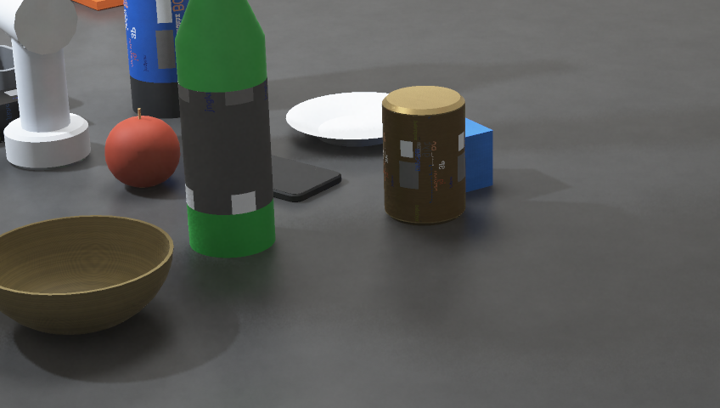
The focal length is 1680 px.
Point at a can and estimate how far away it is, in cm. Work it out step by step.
Location: (424, 155)
Endpoints: (423, 86), (424, 225)
Apparent size = √((424 - 423)² + (225 - 86)²) = 139 px
Physical size ≈ 12.6 cm
Depth = focal length · physical size / apparent size = 1680 · 12.6 / 139 = 152.3 cm
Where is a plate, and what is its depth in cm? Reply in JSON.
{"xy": [341, 118], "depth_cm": 177.1}
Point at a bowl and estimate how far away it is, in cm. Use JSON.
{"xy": [81, 268], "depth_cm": 139.9}
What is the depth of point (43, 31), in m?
1.618
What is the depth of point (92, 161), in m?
1.685
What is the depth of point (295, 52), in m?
2.013
